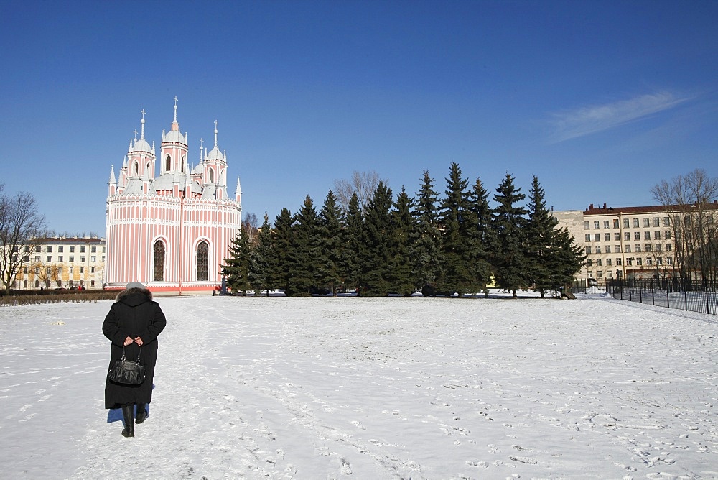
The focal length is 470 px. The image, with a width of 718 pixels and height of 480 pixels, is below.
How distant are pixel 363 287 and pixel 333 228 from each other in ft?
20.6

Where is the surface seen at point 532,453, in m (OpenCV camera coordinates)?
(1.84, 2.27, 5.03)

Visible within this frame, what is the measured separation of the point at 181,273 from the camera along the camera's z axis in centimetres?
6000

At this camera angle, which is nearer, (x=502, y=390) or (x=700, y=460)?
(x=700, y=460)

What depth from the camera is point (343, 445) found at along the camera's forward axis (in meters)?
5.32

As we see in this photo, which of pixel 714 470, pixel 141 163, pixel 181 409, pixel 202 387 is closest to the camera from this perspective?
pixel 714 470

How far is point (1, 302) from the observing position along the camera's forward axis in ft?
110

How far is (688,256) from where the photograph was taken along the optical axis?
47562mm

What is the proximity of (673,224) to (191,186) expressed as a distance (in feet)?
189

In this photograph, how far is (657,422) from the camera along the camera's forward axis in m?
6.12

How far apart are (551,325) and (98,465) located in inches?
627

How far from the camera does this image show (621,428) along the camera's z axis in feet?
19.2

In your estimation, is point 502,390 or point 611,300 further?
point 611,300

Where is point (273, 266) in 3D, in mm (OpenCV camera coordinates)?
(-8327, 2565, 46281)

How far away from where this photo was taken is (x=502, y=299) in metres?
38.4

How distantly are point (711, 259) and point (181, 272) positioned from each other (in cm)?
5784

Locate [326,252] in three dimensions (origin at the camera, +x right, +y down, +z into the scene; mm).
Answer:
(-3027, 1164, 43812)

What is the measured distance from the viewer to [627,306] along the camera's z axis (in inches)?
1104

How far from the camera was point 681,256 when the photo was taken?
165 feet

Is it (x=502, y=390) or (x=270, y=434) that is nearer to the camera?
(x=270, y=434)

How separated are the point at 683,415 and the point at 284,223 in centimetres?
4177

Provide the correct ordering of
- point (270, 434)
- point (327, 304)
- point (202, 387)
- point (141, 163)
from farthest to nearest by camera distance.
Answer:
1. point (141, 163)
2. point (327, 304)
3. point (202, 387)
4. point (270, 434)

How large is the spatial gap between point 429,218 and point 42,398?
3671 centimetres
